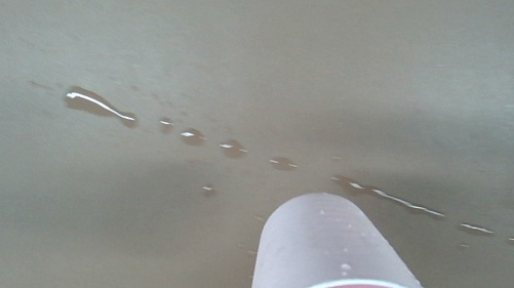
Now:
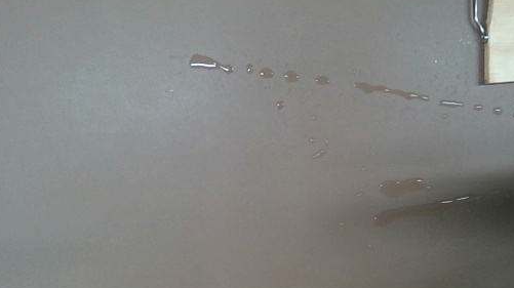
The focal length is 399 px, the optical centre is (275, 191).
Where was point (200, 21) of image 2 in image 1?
[89, 30]
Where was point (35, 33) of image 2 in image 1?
out of view
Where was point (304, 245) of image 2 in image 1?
out of view
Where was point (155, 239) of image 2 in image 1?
out of view
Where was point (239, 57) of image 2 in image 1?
[150, 104]
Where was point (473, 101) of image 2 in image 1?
[509, 232]
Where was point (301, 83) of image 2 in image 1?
[247, 162]
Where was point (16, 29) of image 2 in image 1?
out of view
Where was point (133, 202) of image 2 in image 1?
out of view
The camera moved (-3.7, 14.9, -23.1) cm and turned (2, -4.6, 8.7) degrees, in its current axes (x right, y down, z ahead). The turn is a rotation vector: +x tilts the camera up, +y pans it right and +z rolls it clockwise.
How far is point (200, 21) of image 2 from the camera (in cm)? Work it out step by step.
In image 1: (89, 30)
Lens distortion: small
Without the rotation = (89, 30) rotated by (-2, 4.6, -8.7) degrees = (109, 77)
Disparity in x = 109 - 200 = -91 px
Pixels from centre = 109 - 275 = -166 px
Depth = (focal length * move right - pixels from centre * move ahead) / disparity = (399 * (-3.7) - (-166) * (-23.1)) / (-91) = (-1476.3 - 3834.6) / (-91) = -5310.9 / (-91) = 58.4 cm
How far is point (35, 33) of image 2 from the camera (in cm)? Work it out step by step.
In image 1: out of view, so can't triangulate
Depth ≈ 58.4 cm
